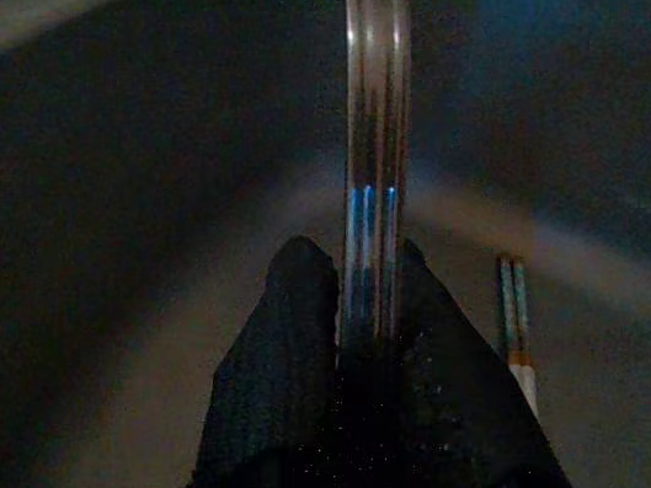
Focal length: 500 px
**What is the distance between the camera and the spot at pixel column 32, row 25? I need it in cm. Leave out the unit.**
14.3

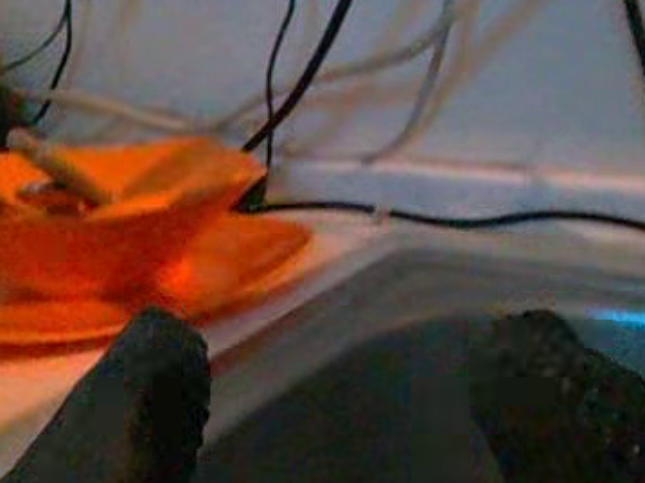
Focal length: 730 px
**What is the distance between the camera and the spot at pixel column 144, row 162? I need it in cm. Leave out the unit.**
44.7

